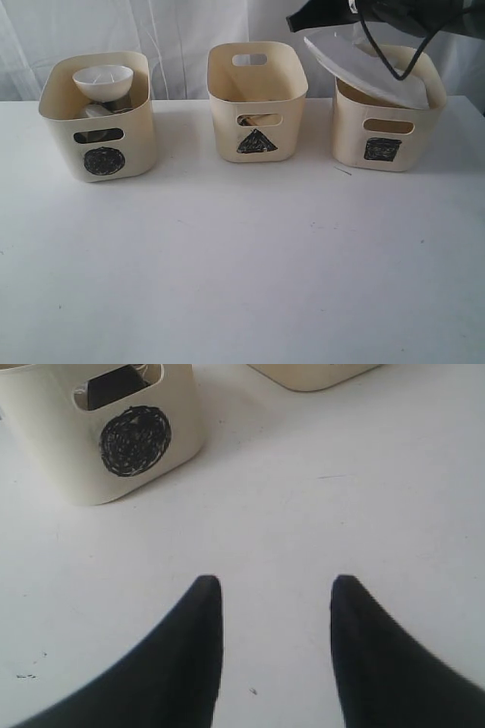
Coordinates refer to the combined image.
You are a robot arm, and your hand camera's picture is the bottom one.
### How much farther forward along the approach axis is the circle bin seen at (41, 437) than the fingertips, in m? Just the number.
0.267

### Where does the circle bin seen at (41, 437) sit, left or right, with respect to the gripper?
left

